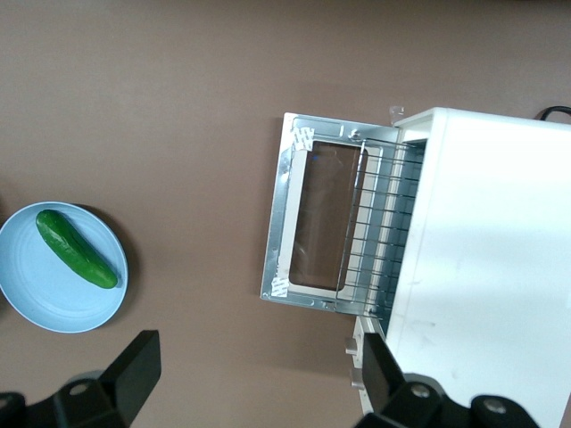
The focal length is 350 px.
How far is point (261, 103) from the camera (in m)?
0.526
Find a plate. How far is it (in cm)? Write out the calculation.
Location: (42, 289)
Endpoints: (63, 202), (63, 332)
Size in the image = 332 - 202 = 130 px
Actual size ≈ 22.5 cm
Depth = focal length × actual size / size in the image = 350 × 22.5 / 130 = 60.6 cm
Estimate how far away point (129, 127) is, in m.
0.538
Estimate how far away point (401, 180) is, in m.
0.478
